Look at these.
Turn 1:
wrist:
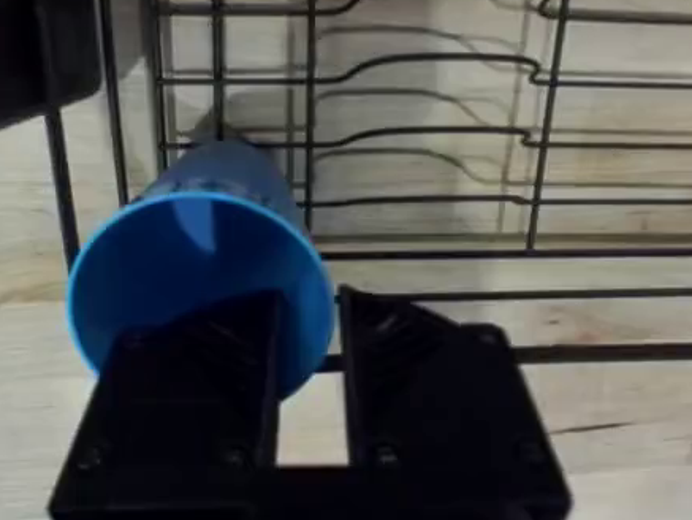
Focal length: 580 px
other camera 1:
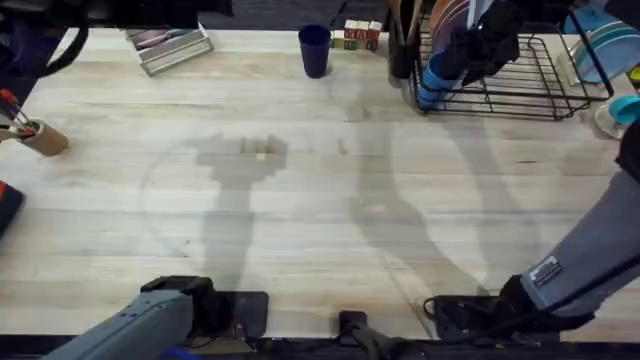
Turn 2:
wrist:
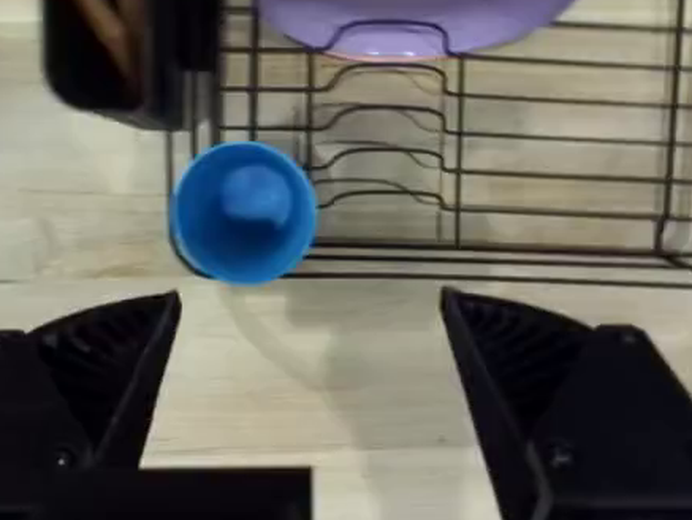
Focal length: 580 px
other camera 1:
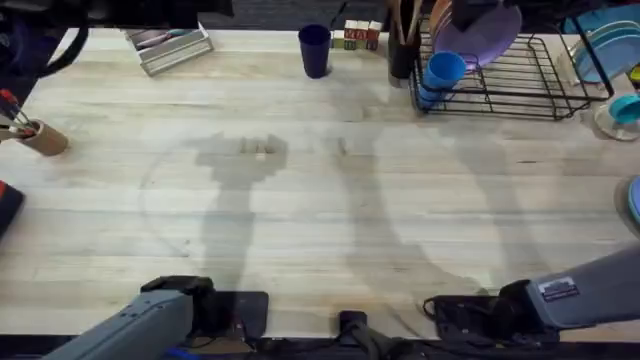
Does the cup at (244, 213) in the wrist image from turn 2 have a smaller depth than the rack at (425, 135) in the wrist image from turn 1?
no

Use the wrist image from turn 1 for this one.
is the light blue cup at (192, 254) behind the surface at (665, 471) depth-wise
no

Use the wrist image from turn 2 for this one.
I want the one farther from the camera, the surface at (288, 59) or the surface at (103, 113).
the surface at (288, 59)

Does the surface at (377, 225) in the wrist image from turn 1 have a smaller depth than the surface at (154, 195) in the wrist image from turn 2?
yes

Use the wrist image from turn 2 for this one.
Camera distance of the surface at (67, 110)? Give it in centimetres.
39.9 centimeters

